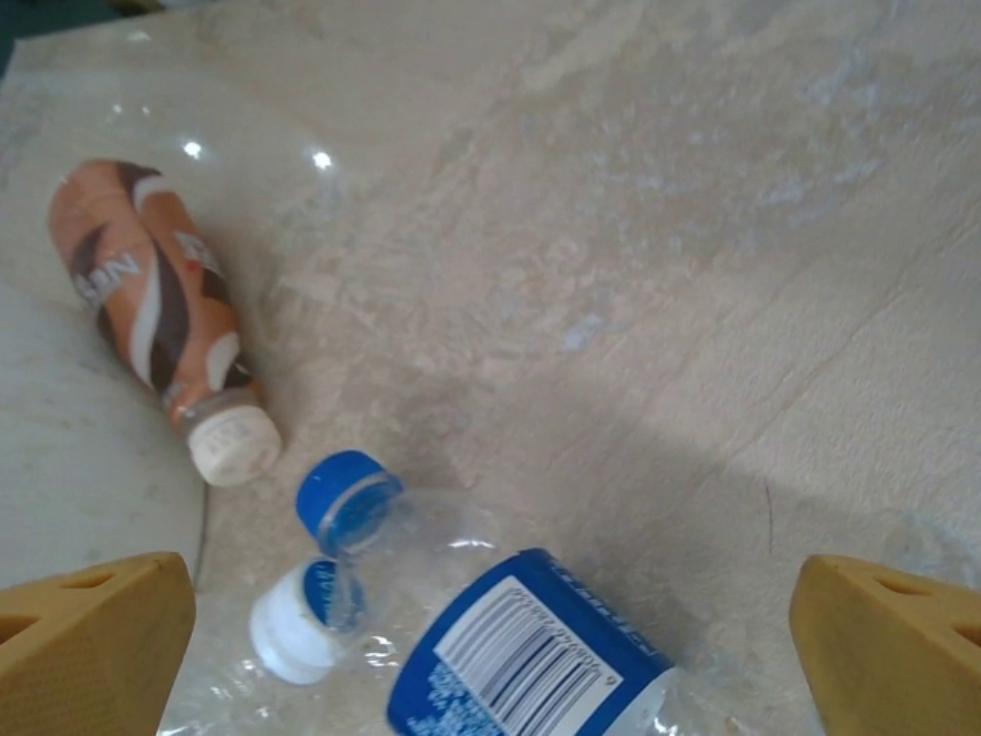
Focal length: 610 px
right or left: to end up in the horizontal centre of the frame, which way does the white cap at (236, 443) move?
right
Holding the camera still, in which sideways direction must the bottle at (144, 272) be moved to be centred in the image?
right
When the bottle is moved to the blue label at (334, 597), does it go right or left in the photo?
right
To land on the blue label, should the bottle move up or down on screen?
down
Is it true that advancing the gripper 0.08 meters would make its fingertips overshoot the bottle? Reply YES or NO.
NO
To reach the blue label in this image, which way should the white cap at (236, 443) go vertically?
down
